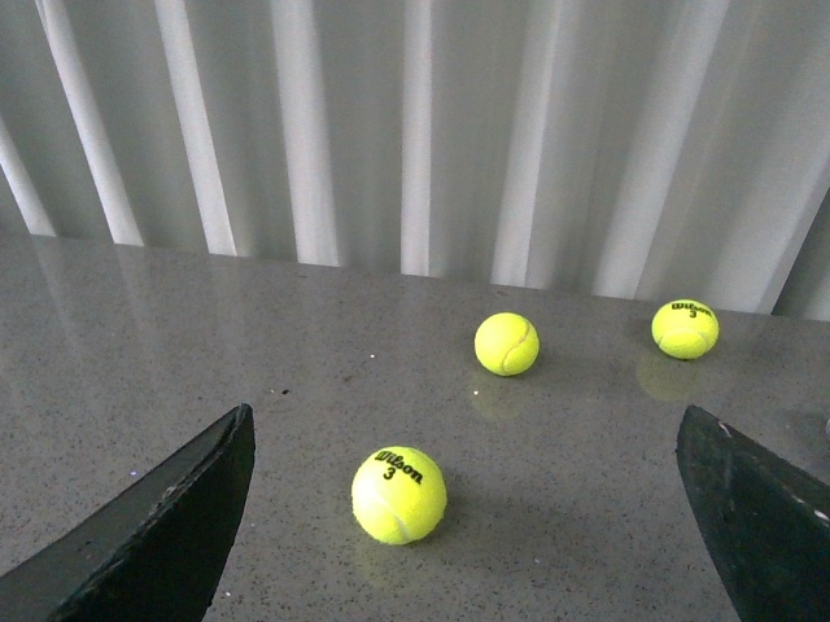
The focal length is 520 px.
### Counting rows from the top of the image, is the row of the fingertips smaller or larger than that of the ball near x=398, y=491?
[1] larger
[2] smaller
[2]

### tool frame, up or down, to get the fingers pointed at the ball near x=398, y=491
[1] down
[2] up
[1]

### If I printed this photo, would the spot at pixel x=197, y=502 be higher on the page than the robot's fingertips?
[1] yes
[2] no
[2]

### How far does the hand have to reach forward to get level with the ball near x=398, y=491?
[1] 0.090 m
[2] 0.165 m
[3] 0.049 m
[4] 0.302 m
[2]

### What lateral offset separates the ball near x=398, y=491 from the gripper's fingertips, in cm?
1.9 cm to the left

